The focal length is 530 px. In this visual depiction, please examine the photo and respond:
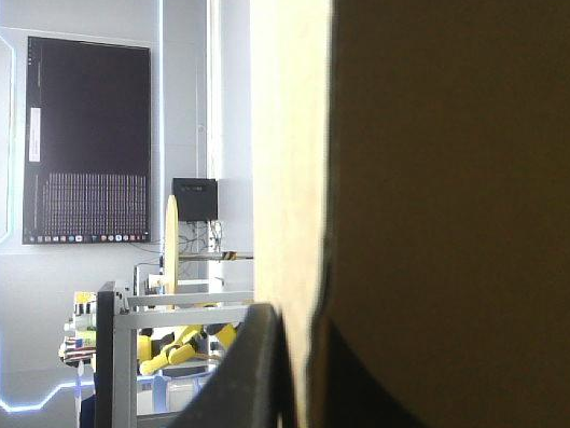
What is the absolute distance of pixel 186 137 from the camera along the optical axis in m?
4.263

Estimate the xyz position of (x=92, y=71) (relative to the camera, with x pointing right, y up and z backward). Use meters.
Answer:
(-1.461, 1.081, -4.042)

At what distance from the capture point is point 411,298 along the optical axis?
3.85 inches

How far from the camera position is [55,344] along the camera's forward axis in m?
3.985

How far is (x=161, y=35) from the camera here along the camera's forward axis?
4204 millimetres

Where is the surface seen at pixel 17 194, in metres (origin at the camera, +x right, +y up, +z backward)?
(-1.939, 0.142, -3.896)

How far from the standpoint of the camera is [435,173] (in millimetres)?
95

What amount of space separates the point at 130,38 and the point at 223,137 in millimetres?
1054

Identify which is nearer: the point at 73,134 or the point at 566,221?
the point at 566,221

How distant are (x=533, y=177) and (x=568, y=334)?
31mm

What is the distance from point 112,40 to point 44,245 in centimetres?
163.4

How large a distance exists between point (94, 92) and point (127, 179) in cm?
70.2

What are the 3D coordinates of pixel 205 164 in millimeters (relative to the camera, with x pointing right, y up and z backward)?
(-647, 404, -4314)

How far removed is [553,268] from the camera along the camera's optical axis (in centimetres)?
10.0

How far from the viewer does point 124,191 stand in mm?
4112

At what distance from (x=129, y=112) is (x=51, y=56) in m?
0.675

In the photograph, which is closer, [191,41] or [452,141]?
[452,141]

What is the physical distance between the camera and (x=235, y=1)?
152.80 inches

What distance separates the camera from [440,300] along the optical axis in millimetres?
98

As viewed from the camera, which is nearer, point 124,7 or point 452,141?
point 452,141

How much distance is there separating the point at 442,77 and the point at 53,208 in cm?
423.6
